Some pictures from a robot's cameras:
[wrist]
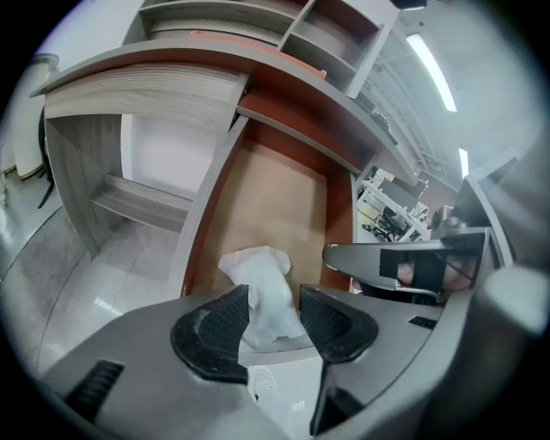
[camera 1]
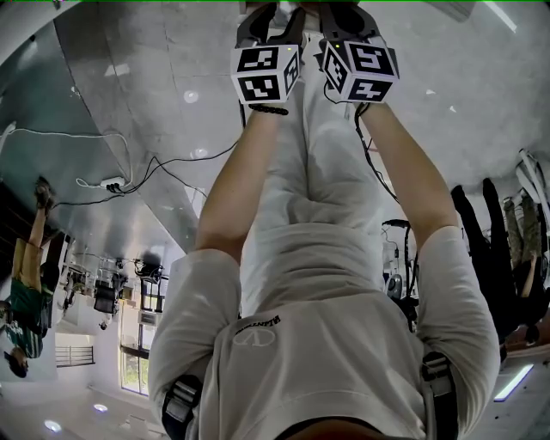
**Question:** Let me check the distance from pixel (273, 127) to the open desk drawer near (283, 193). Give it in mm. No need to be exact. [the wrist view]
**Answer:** 97

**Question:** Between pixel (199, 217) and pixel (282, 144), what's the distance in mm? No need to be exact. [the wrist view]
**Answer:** 177

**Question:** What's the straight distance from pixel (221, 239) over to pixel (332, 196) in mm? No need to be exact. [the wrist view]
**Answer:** 196

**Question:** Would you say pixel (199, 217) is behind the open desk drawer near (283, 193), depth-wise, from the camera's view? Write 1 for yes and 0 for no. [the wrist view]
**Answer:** 0

